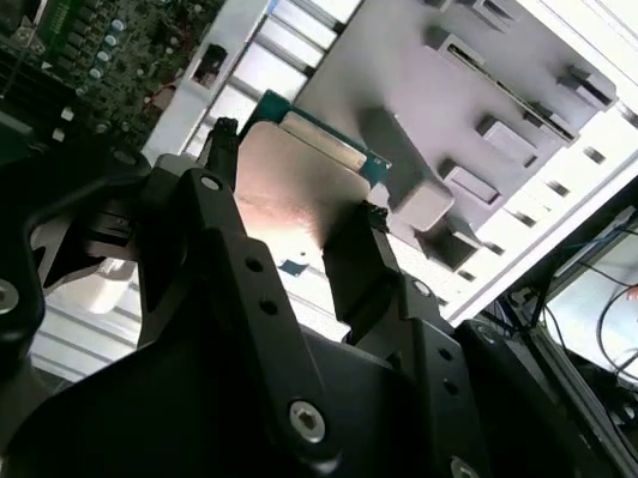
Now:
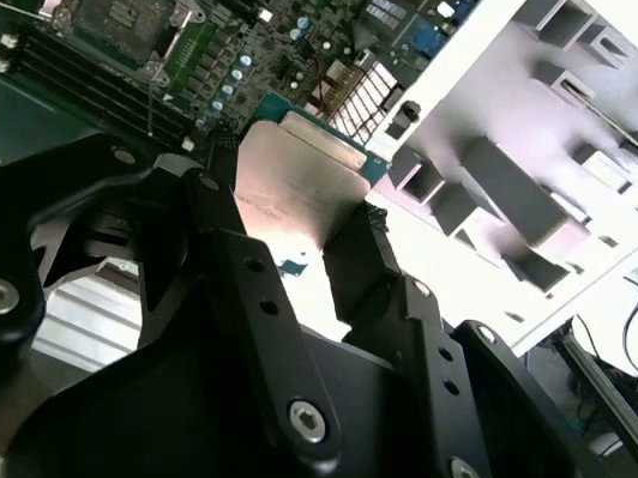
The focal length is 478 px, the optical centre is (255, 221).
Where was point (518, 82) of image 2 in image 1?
[413, 50]
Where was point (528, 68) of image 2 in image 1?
[420, 35]
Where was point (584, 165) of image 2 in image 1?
[486, 138]
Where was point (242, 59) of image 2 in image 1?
[114, 23]
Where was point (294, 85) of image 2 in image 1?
[169, 51]
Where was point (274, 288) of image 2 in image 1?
on the gripper
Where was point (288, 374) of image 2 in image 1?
on the gripper
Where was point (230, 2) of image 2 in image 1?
out of view
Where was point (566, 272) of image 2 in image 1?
[474, 250]
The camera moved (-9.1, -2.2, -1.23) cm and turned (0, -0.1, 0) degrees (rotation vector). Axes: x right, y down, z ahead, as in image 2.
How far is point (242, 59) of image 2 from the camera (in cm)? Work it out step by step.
In image 1: (114, 23)
Lens distortion: small
With the camera's turn undone = (114, 23) rotated by (0, 0.1, 0) degrees = (115, 23)
Disparity in x = 115 - 242 = -127 px
Pixels from centre = 115 - 255 = -140 px
Depth = (focal length * move right - pixels from centre * move ahead) / disparity = (478 * (-9.1) - (-140) * (-1.23)) / (-127) = (-4349.8 - 172.2) / (-127) = -4522 / (-127) = 35.6 cm
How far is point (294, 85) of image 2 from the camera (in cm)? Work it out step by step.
In image 1: (169, 51)
Lens distortion: small
With the camera's turn undone = (169, 51) rotated by (0, 0.1, 0) degrees = (170, 51)
Disparity in x = 170 - 294 = -124 px
Pixels from centre = 170 - 255 = -85 px
Depth = (focal length * move right - pixels from centre * move ahead) / disparity = (478 * (-9.1) - (-85) * (-1.23)) / (-124) = (-4349.8 - 104.55) / (-124) = -4454.35 / (-124) = 35.9 cm
